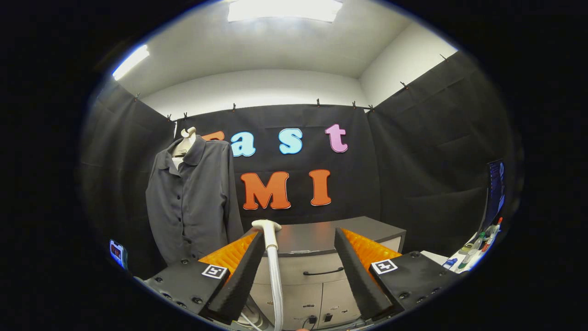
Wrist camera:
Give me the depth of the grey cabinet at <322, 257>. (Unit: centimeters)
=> The camera is 38.9cm from the grey cabinet at <322, 257>.
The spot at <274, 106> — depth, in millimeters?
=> 1317mm.
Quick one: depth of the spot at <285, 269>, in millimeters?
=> Maybe 376mm.
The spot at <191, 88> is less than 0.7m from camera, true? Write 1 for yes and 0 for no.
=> 0
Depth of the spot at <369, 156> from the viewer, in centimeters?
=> About 131.9cm from the camera.
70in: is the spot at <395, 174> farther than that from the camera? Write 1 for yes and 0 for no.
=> 0
